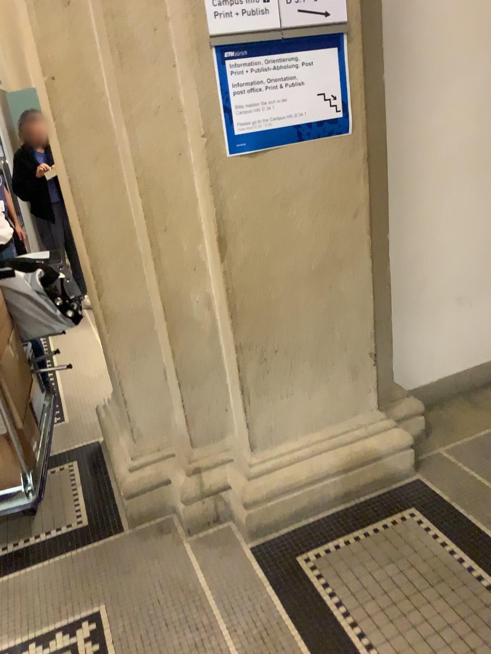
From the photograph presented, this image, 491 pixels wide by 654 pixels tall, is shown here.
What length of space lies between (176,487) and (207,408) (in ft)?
1.05

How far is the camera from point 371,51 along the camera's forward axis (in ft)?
6.01

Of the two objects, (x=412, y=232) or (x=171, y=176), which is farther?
(x=412, y=232)

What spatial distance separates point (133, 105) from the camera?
1.58 meters

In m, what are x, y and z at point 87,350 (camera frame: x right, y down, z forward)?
(-0.87, 0.14, 2.97)

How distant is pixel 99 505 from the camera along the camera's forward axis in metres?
2.22

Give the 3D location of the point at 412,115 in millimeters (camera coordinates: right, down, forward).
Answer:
(641, -816, 2113)

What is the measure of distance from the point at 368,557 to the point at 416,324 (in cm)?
106

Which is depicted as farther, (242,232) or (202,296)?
(202,296)

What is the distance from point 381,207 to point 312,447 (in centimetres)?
95

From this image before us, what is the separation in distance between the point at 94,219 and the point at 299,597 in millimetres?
1366

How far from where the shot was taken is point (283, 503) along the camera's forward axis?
77.0 inches

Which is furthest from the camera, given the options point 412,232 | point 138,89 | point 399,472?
point 412,232

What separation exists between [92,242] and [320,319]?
81 cm

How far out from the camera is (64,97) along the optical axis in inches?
64.7

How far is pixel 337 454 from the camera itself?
201 centimetres

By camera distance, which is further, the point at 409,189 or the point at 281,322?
the point at 409,189

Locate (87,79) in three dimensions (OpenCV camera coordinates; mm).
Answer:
(-482, -744, 1647)

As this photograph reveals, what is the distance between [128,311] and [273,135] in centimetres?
78

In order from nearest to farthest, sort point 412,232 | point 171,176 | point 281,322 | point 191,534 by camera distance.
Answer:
point 171,176
point 281,322
point 191,534
point 412,232

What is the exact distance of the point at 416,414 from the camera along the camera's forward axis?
2.34 meters

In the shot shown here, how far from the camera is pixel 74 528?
212 centimetres

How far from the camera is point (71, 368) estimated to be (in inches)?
121
